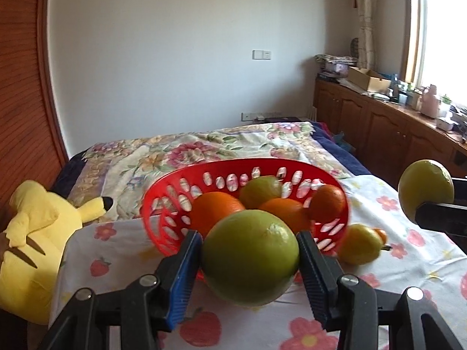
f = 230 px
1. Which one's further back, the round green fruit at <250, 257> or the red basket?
red basket
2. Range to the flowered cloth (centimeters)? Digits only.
20.2
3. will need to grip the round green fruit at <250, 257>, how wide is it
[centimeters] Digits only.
4.4
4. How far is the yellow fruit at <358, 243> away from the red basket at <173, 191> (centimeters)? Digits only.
26.0
